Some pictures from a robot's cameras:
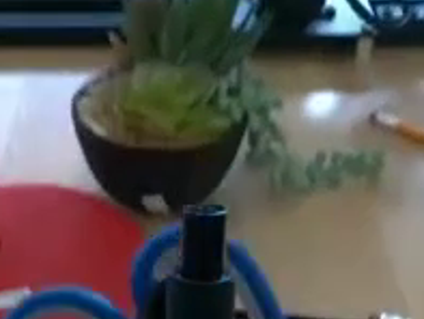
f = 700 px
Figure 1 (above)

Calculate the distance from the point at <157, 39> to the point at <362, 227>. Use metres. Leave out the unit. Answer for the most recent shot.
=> 0.157
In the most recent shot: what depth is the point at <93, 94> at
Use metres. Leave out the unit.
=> 0.390
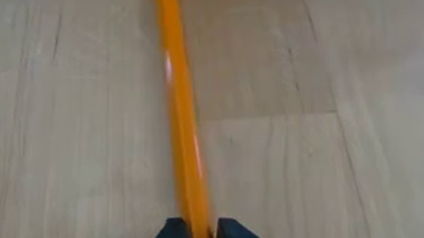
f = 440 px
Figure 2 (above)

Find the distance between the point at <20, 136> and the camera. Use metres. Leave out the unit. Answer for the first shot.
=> 0.469
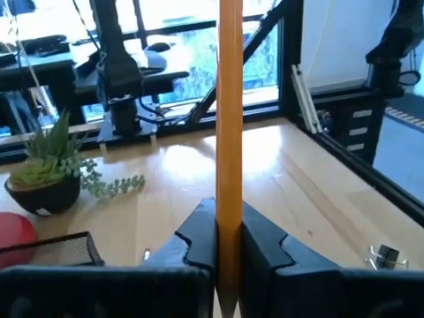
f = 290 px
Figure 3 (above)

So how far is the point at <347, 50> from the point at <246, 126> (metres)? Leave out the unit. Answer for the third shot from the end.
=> 0.216
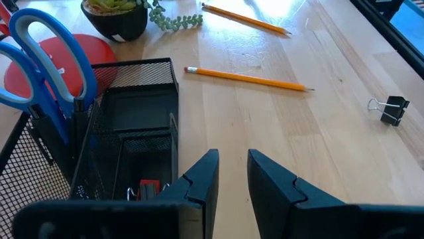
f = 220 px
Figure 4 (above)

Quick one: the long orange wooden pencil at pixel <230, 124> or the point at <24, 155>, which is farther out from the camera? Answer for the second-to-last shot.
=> point at <24, 155>
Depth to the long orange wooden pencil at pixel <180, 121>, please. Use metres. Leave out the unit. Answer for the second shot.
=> 0.110
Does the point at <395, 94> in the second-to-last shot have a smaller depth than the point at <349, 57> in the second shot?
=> no
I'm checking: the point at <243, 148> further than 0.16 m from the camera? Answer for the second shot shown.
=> no
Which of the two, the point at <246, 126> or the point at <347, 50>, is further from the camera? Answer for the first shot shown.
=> point at <347, 50>
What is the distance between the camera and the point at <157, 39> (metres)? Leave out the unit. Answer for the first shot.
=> 0.397
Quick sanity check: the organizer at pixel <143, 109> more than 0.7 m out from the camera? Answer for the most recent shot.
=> no
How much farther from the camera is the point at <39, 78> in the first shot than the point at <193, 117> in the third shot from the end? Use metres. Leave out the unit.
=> 0.422
